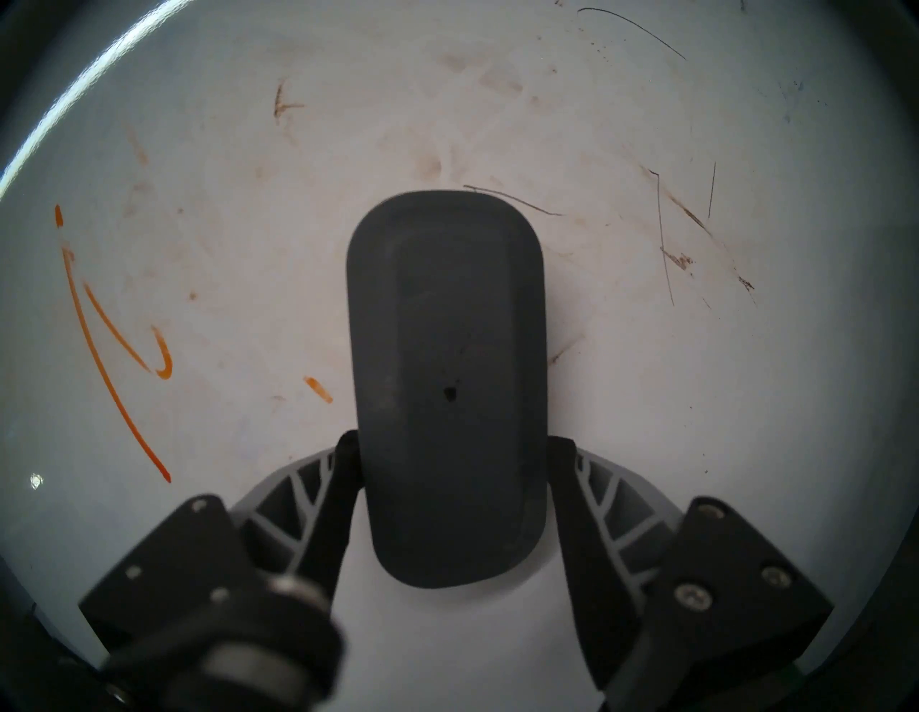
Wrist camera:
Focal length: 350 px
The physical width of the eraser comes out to 5.7 centimeters.
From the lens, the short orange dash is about 11.6 centimeters away.
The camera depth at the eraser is 9.6 centimeters.
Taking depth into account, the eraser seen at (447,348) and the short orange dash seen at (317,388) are 5.1 centimeters apart.
